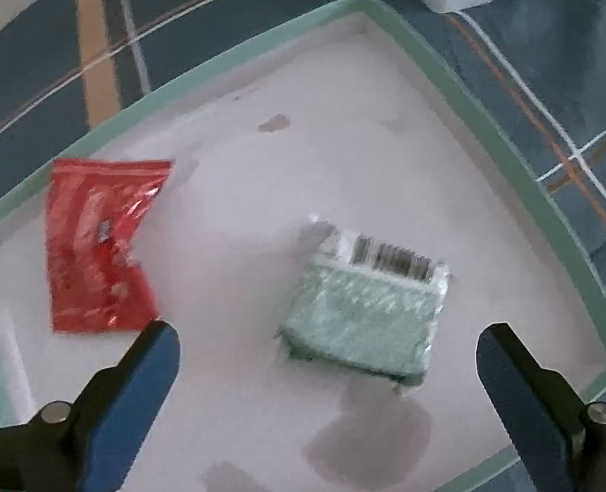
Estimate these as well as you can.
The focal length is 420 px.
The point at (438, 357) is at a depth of 176 millimeters.
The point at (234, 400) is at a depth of 186 millimeters.
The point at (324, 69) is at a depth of 222 millimeters.
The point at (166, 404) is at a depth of 190 millimeters.
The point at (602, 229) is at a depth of 174 millimeters.
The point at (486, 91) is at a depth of 205 millimeters.
